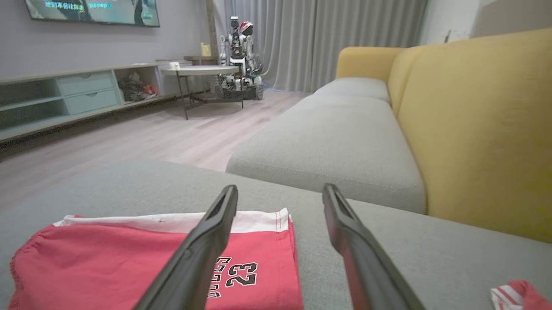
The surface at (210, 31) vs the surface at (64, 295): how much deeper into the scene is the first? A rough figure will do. 2.90 metres
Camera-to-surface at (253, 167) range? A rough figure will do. 0.62 metres
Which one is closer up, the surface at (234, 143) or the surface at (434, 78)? the surface at (434, 78)
